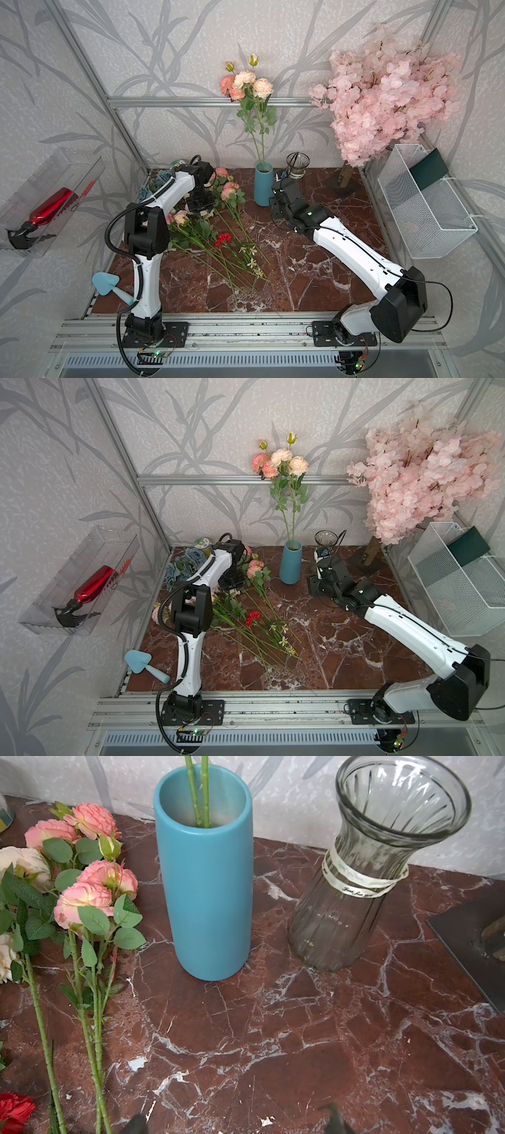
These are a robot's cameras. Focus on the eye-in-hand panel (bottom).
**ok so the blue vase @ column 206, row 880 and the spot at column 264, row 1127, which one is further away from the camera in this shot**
the spot at column 264, row 1127

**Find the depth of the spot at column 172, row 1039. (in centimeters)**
34.1 cm

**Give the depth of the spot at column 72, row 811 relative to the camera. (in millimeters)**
472 mm

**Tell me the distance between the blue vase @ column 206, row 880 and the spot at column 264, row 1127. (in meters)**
0.249 m

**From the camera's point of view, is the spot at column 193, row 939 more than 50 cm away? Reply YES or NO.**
NO

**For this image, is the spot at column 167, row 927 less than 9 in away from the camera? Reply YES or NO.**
NO

